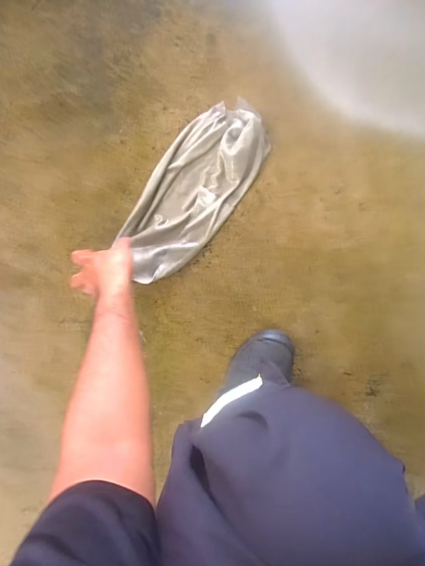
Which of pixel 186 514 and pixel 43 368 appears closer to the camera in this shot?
pixel 186 514

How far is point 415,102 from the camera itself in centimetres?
66.4

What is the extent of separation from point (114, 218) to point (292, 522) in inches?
24.16

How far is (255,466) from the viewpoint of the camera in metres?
0.20

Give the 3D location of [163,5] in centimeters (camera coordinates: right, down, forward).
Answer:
(-10.0, -57.1, 73.9)

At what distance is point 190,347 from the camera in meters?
0.67

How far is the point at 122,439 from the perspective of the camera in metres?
0.35

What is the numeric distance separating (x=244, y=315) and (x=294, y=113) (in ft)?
1.31

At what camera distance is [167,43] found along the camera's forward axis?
726mm

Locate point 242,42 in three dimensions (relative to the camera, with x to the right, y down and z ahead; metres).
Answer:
(0.060, -0.480, 0.714)

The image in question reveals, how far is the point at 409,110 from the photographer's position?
664 millimetres

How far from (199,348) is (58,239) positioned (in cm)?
34.7

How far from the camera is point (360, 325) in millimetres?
663

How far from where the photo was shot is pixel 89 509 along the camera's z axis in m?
0.25

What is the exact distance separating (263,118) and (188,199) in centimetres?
21.5

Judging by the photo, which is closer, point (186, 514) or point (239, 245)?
point (186, 514)

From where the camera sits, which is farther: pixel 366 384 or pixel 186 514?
pixel 366 384

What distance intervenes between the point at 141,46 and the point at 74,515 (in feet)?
2.64

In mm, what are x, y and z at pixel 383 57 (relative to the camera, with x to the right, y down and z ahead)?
(328, -433, 687)

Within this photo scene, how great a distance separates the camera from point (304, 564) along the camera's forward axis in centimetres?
17.7

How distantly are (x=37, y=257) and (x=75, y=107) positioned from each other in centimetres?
31.3
